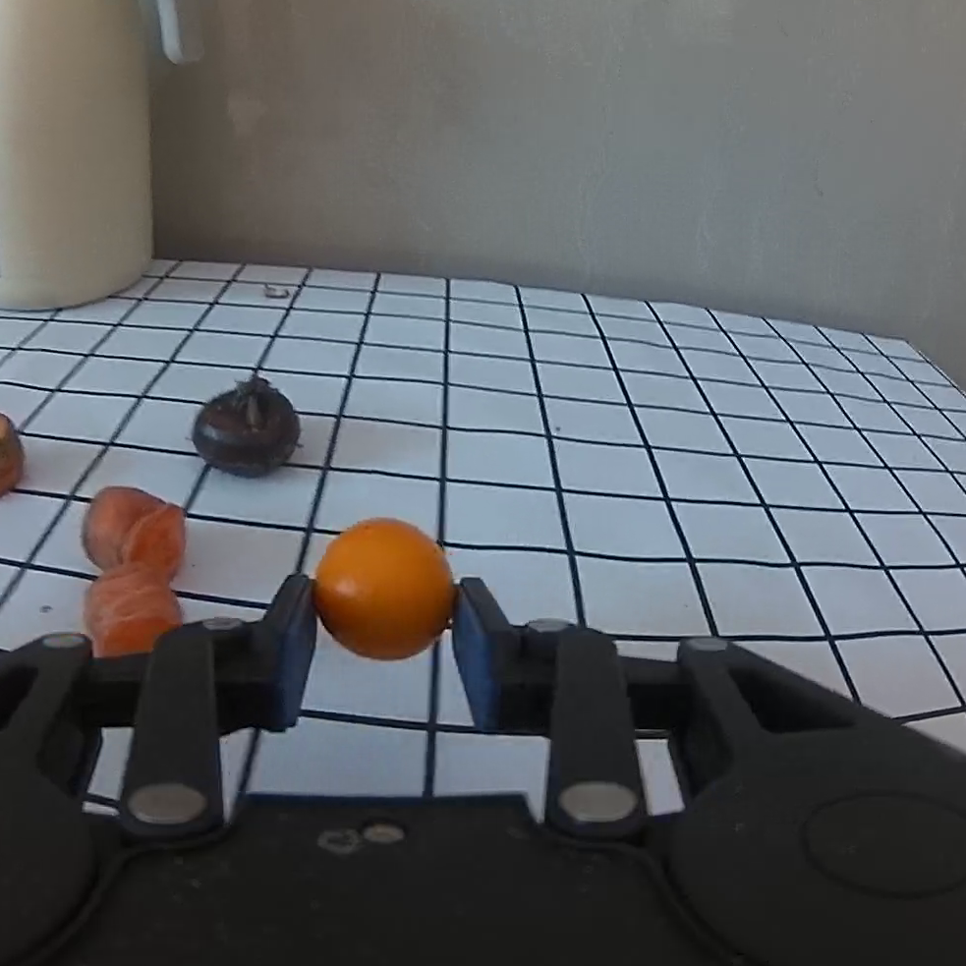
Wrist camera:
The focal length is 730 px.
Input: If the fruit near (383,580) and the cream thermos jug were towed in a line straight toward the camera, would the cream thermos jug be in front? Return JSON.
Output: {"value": "no"}
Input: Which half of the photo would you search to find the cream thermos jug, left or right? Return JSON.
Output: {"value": "left"}
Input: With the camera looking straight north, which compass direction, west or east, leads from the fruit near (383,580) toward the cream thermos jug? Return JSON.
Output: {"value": "west"}
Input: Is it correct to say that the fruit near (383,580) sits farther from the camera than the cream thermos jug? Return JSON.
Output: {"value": "no"}
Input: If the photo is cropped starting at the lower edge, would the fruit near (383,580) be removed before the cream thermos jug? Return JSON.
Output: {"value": "yes"}
